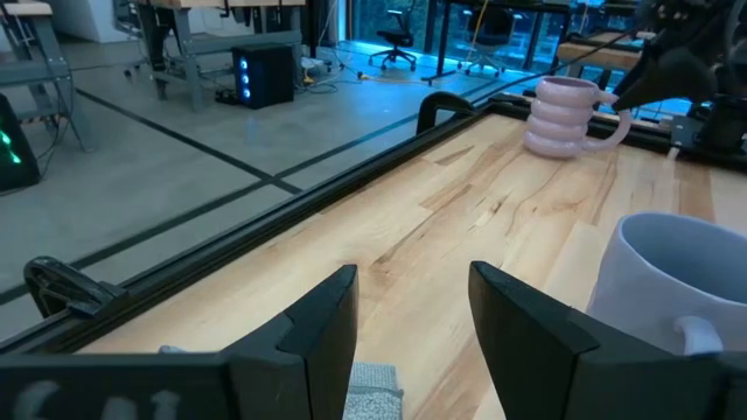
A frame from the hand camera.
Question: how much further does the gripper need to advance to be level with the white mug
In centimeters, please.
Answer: 6.7cm

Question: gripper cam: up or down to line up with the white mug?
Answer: down

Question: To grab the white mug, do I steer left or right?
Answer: right

